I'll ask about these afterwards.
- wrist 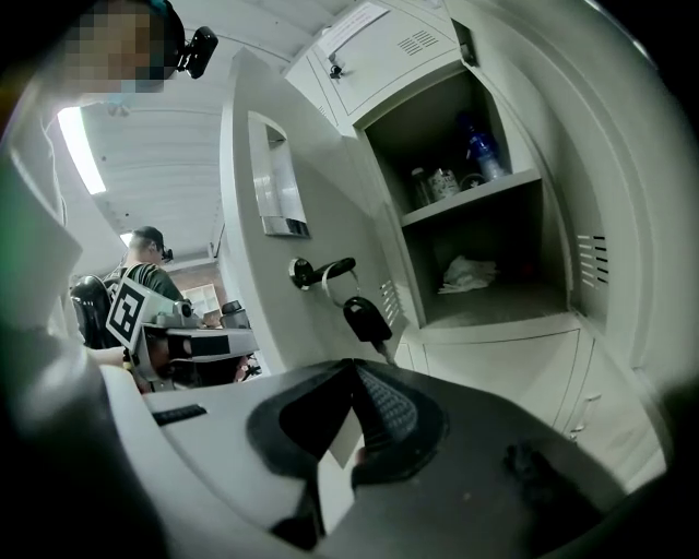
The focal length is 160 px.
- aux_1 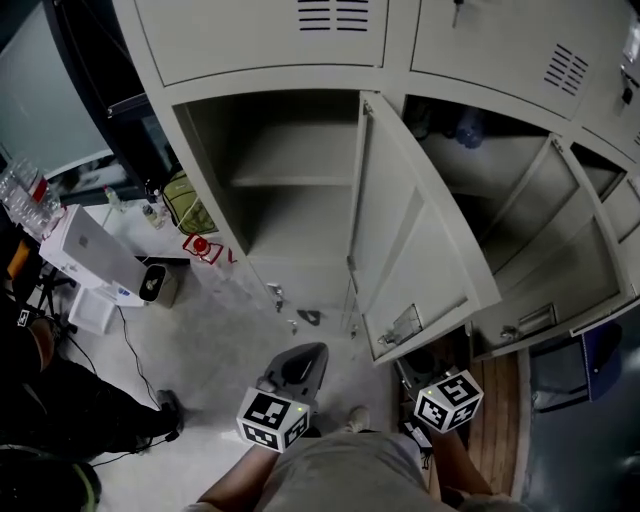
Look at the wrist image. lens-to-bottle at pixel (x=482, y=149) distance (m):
0.269
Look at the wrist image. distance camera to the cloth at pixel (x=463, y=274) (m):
0.416
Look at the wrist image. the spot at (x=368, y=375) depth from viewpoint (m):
0.088
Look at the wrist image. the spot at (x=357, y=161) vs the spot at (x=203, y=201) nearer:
spot at (x=357, y=161)
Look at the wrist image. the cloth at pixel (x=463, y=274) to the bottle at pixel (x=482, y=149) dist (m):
0.333
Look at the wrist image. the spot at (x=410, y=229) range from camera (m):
0.357
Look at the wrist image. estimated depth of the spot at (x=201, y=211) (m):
2.237
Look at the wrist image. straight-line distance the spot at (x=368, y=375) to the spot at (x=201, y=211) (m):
3.645
